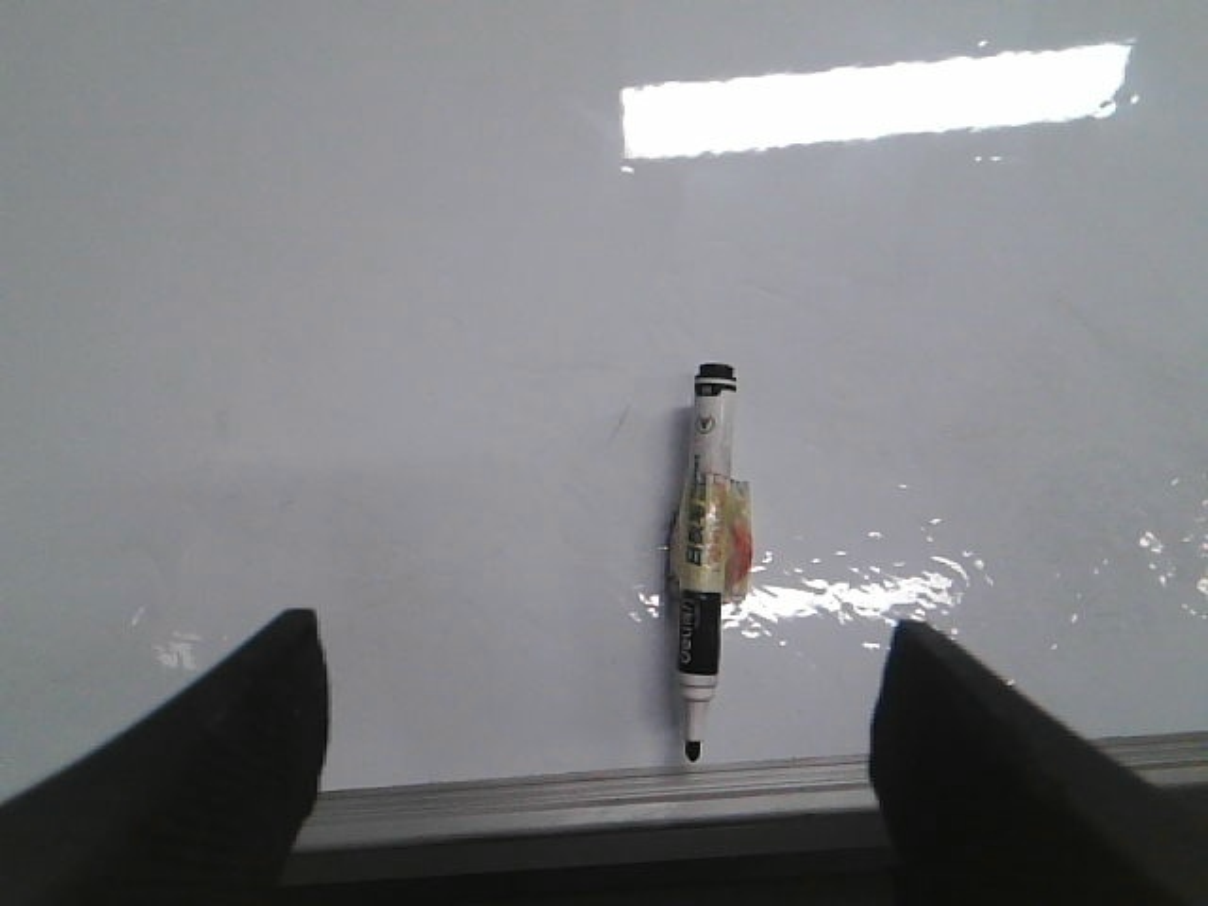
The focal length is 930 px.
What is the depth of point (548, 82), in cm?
37.6
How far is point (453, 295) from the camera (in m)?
0.362
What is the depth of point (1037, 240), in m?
0.369
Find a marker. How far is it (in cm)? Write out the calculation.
Pixel: (699, 552)
Endpoints: (685, 736), (716, 366)
Size in the image = sqrt((716 - 685)**2 + (736 - 366)**2) = 371 px
True size ~ 13.0 cm
Depth = focal length * true size / size in the image = 930 * 13.0 / 371 = 32.6 cm
